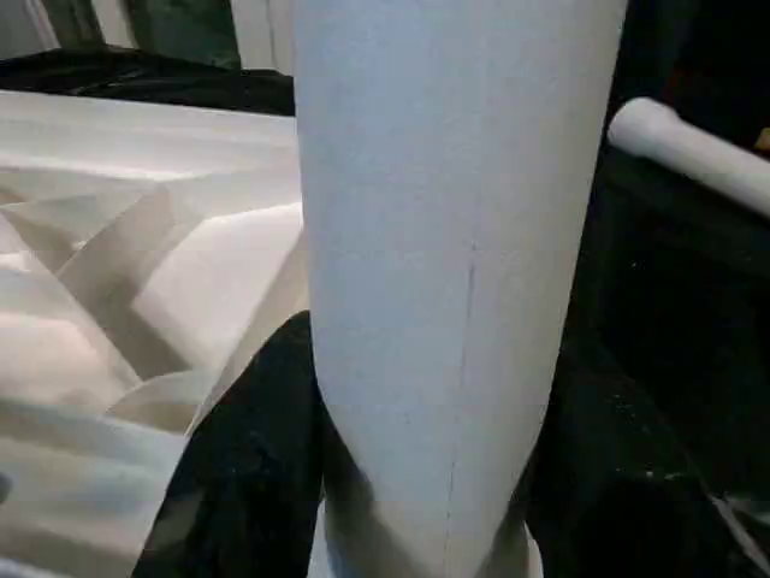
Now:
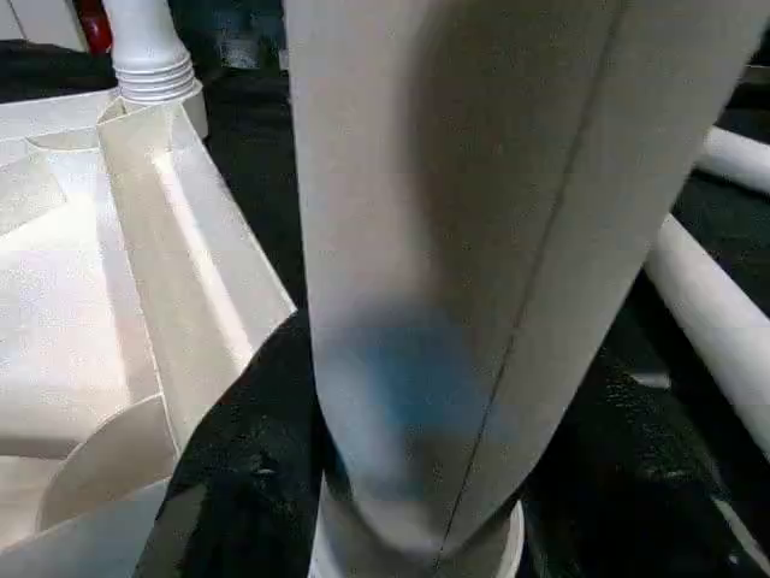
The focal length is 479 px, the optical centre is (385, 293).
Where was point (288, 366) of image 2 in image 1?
on the gripper
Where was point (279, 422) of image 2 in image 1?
on the gripper
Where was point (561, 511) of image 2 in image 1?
on the gripper
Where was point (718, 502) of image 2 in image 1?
on the gripper
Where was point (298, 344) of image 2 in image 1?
on the gripper
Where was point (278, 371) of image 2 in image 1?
on the gripper
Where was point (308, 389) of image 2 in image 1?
on the gripper
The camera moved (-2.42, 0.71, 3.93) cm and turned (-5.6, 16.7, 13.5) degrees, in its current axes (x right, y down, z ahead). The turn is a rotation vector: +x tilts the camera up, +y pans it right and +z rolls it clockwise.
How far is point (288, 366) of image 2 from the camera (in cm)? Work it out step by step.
In image 1: it moves with the camera, so can't triangulate
Estimated depth ≈ 8.1 cm
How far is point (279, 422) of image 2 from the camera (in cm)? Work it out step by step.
In image 1: it moves with the camera, so can't triangulate
Estimated depth ≈ 7.1 cm
